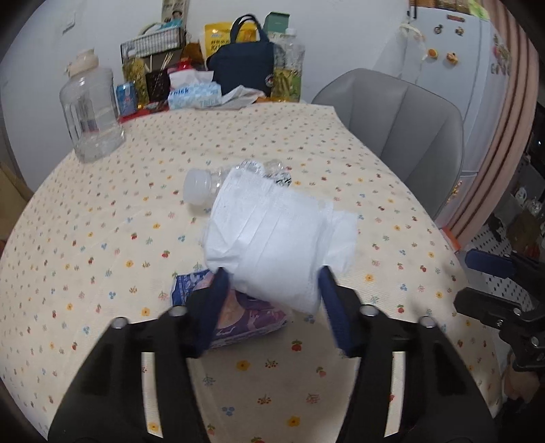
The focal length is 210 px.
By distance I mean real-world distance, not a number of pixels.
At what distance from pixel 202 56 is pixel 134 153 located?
640 millimetres

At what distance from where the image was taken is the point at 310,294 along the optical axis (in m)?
0.111

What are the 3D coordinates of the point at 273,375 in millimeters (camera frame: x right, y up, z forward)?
(1, -96, 103)

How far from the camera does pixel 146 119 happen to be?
1.328 feet

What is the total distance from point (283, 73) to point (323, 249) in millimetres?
533

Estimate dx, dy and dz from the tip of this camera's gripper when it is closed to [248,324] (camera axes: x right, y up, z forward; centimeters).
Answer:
(-1.4, -2.7, -2.1)

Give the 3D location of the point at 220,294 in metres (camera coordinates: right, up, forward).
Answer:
(-0.025, -0.037, 0.094)

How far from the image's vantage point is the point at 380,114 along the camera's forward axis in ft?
1.640

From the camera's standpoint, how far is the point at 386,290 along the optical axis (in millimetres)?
147

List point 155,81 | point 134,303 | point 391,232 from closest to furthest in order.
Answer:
1. point 134,303
2. point 391,232
3. point 155,81

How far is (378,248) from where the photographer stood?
0.178 metres

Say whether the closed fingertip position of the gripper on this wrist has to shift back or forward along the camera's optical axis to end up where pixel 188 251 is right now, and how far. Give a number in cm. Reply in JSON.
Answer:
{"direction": "forward", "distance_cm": 3.4}

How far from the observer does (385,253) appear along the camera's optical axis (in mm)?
174

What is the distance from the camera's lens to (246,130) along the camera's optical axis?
353mm

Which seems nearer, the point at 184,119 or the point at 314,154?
the point at 314,154

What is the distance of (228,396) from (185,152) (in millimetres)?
299

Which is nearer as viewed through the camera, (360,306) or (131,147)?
(360,306)

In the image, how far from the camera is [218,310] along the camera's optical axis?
0.087m

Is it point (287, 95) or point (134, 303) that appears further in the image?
point (287, 95)

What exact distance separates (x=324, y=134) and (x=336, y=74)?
0.774m

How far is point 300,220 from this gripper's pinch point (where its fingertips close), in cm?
3.8

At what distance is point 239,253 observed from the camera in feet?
0.396

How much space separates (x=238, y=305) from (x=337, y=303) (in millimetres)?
63

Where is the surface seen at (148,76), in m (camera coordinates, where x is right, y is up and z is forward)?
(-0.463, 0.532, 0.549)

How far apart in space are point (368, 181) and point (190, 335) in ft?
0.880

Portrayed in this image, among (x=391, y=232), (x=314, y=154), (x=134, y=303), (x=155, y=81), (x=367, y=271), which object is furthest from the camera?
(x=155, y=81)

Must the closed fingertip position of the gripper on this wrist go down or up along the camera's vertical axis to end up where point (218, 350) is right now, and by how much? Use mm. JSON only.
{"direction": "down", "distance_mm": 50}
